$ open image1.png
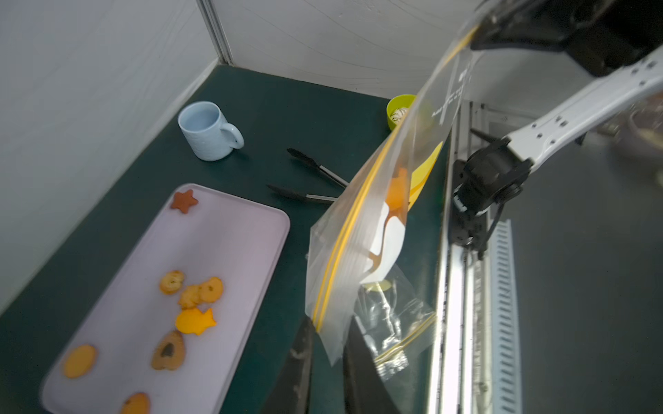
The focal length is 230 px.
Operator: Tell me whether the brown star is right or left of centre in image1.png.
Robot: Left.
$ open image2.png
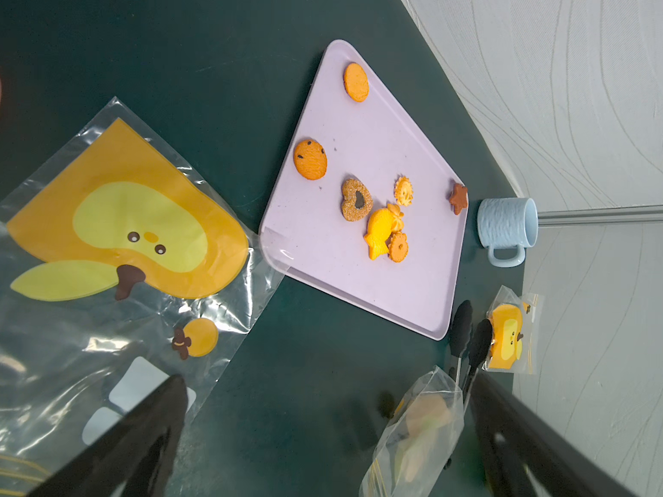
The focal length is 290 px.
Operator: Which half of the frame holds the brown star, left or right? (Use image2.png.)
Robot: Right.
